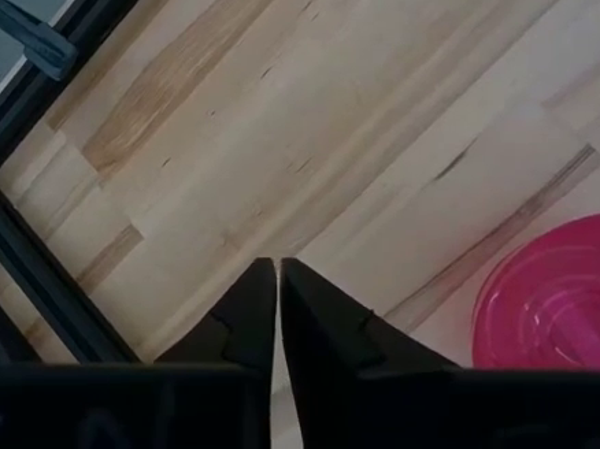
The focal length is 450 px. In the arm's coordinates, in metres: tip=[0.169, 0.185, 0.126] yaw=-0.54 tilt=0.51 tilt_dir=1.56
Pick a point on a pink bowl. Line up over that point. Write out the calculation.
Pink bowl: pixel (584, 297)
Where the gripper would land: (333, 262)
Error right in the picture ≈ 0.121 m
Error up in the picture ≈ -0.016 m
Picture right, in the arm's axes = (cos(yaw), sin(yaw)) = (cos(-0.54), sin(-0.54)) = (0.858, -0.514)
Picture up, in the arm's axes = (-sin(yaw), cos(yaw)) = (0.514, 0.858)
Move = error right · picture right + error up · picture up = 0.121 · (0.858, -0.514) + (-0.016) · (0.514, 0.858) = (0.096, -0.076) m
Goal = tip + move = (0.169, 0.185) + (0.096, -0.076) = (0.265, 0.109) m
Distance to move = √(0.096² + (-0.076)²) = 0.122 m
Lined up before the move (within 0.02 m)? 0.122 ≥ 0.02, so no
